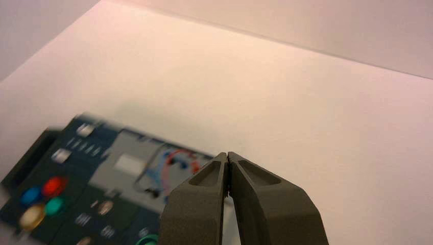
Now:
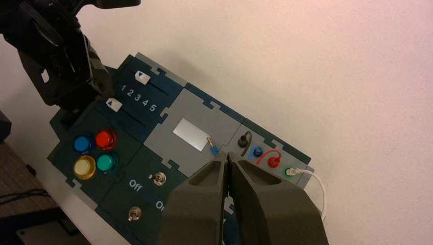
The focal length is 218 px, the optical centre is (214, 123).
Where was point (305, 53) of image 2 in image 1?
[219, 92]
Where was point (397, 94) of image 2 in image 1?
[290, 107]
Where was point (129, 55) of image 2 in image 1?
[75, 116]
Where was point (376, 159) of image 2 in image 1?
[288, 157]
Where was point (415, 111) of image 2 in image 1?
[305, 115]
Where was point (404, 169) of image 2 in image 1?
[309, 159]
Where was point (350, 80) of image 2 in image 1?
[256, 104]
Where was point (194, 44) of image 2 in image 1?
[133, 102]
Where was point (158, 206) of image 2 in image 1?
[104, 232]
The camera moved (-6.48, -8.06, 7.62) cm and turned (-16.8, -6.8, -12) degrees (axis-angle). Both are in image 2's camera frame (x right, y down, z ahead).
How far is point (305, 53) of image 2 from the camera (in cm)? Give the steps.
In image 1: (219, 92)
Lens distortion: small
Corrected for the turn = (219, 92) rotated by (16.8, 6.8, 12) degrees = (261, 26)
Disparity in x = 261 - 305 = -44 px
Pixels from centre = 261 - 214 = 47 px
Depth = (focal length × move right - pixels from centre × move ahead) / disparity = (218 × (-6.48) - 47 × 7.62) / (-44) = (-1412.64 - 358.14) / (-44) = -1770.78 / (-44) = 40.2 cm
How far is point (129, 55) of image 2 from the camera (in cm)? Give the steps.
In image 1: (75, 116)
Lens distortion: small
Corrected for the turn = (75, 116) rotated by (16.8, 6.8, 12) degrees = (112, 25)
Disparity in y = 25 - 55 = -30 px
Pixels from centre = 25 - 123 = -98 px
Depth = (focal length × move down - pixels from centre × move ahead) / disparity = (218 × (-8.06) - (-98) × 7.62) / (-30) = (-1757.08 - (-746.76)) / (-30) = -1010.32 / (-30) = 33.7 cm
